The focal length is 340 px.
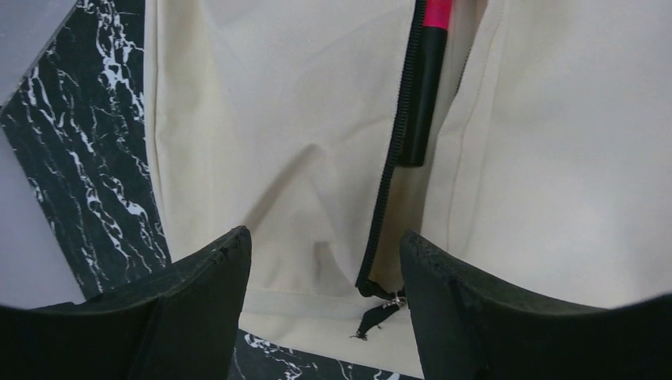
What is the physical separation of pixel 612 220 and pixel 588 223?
10 mm

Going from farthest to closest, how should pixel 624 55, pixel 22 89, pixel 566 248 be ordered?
pixel 22 89
pixel 566 248
pixel 624 55

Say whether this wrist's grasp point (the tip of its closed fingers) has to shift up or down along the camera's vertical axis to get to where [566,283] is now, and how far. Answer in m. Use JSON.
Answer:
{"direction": "down", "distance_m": 0.031}

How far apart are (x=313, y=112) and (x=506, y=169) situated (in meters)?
0.11

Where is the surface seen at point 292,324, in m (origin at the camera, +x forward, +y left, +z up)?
(0.268, 0.030, -0.103)

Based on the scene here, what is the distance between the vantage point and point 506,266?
18.9 cm

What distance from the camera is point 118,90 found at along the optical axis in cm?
38.0

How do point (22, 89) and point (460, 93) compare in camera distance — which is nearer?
point (460, 93)

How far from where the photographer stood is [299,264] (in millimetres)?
219

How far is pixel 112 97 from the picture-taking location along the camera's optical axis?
385 millimetres

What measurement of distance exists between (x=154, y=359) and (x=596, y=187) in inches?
8.07

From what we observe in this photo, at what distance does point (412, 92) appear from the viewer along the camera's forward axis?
183 mm

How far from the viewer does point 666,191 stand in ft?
0.52

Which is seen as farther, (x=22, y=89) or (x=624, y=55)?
(x=22, y=89)

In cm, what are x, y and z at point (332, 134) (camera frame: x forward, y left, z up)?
(17.8, -0.1, 3.1)

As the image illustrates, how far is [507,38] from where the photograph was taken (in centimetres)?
17.3

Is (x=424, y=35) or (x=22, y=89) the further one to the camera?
(x=22, y=89)

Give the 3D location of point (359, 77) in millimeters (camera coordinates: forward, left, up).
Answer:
(172, -15, 58)

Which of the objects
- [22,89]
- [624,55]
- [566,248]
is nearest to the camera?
[624,55]

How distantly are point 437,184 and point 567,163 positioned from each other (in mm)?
74

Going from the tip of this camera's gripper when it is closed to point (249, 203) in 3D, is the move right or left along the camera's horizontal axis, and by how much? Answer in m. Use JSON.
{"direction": "left", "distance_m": 0.048}

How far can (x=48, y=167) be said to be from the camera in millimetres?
456

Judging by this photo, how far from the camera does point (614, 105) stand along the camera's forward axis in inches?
6.47

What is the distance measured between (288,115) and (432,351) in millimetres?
135

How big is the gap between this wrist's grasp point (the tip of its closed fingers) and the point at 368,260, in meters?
0.04

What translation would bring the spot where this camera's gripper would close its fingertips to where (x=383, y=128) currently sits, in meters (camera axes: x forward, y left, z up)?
(0.022, -0.029, 0.050)

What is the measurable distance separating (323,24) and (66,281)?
1.735 ft
